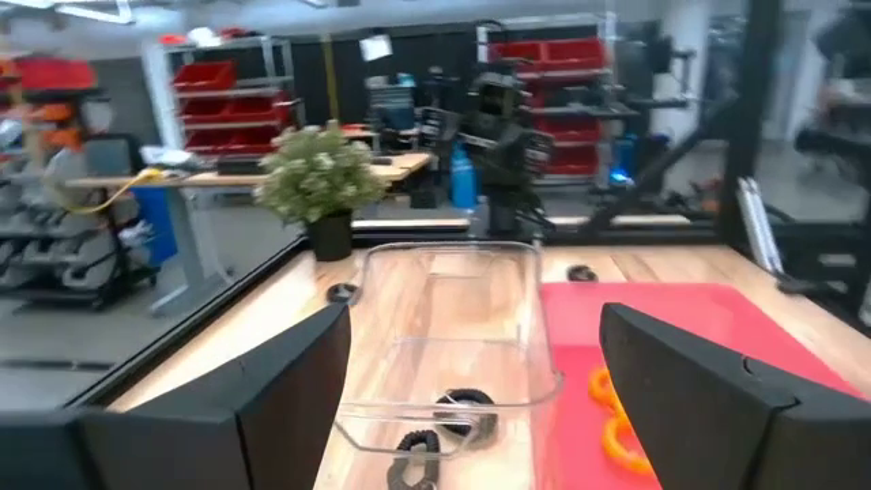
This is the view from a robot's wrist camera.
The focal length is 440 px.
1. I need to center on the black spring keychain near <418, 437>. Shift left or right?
left
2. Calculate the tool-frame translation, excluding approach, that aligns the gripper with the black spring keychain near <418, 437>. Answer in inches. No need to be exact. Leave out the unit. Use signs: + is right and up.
-1, -8
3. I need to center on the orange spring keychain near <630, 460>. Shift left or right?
right
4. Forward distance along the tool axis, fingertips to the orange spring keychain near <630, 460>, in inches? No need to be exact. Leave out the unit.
6
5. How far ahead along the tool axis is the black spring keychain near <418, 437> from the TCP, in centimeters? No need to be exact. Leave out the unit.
18
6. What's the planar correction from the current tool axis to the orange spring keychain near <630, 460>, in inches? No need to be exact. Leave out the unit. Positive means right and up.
5, -7
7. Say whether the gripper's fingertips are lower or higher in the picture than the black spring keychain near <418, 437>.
higher
